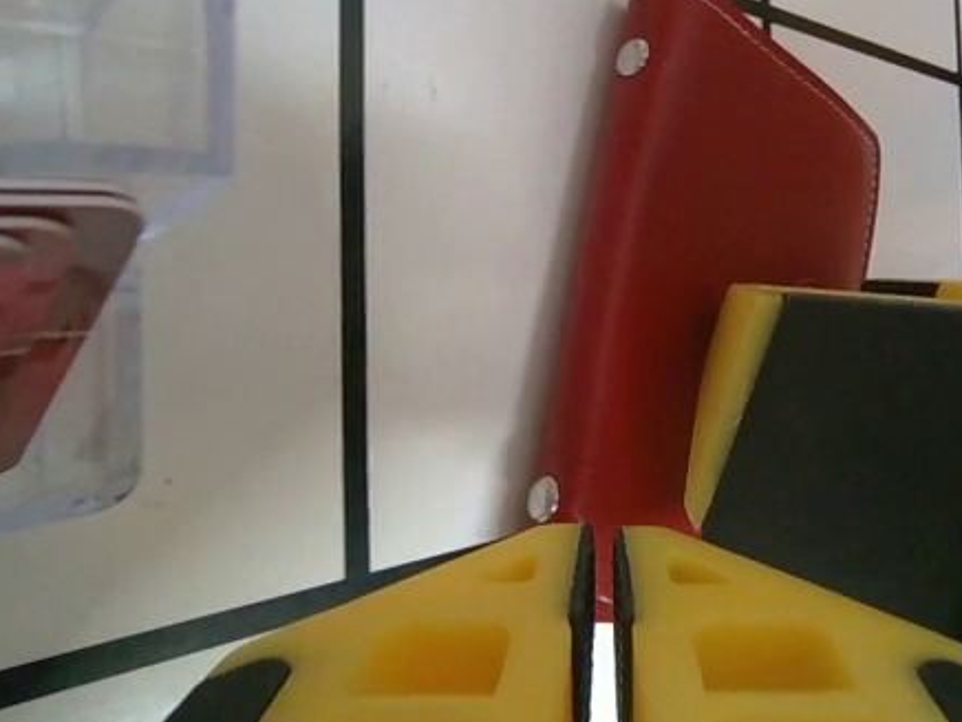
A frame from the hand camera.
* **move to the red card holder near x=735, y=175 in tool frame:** 24mm right, 15mm up, 77mm forward
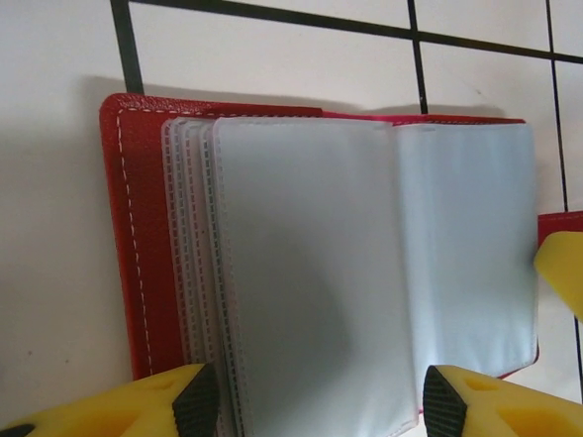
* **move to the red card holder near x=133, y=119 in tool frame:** 42mm left, 58mm up, 20mm forward
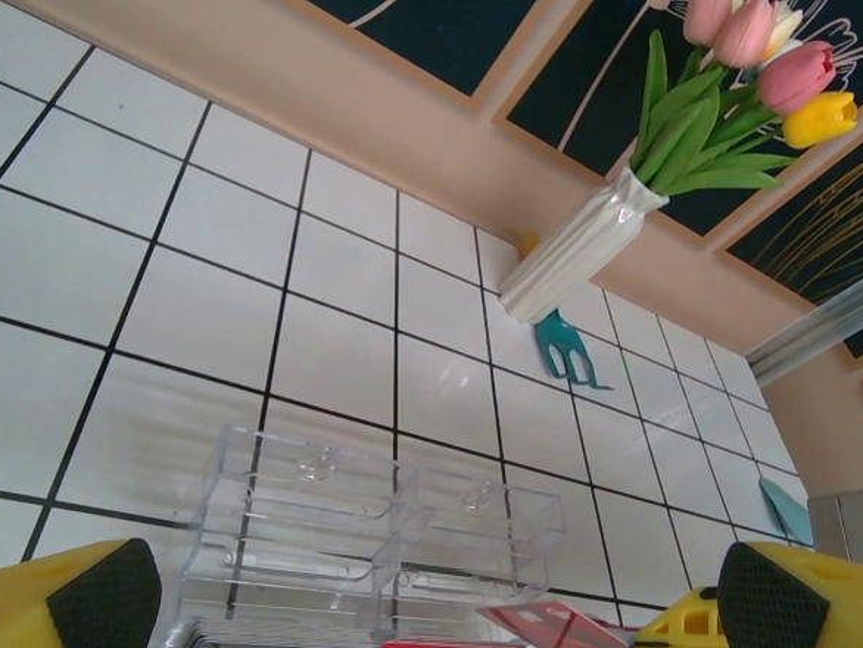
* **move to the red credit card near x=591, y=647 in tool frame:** 68mm right, 153mm down, 101mm forward
